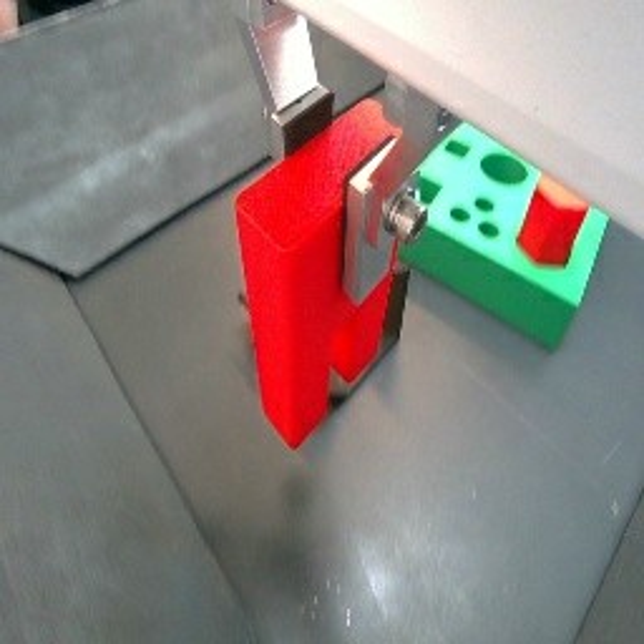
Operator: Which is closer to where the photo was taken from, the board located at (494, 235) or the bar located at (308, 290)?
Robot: bar
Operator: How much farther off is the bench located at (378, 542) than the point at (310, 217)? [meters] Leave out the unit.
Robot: 0.178
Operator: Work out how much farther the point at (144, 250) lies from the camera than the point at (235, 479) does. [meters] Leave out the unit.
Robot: 0.147
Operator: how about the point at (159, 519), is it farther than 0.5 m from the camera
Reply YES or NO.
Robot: NO
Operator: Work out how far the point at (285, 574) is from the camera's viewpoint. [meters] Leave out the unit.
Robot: 0.286
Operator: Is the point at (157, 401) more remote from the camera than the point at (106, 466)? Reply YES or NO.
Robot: YES
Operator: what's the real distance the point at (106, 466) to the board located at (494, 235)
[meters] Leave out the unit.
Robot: 0.389
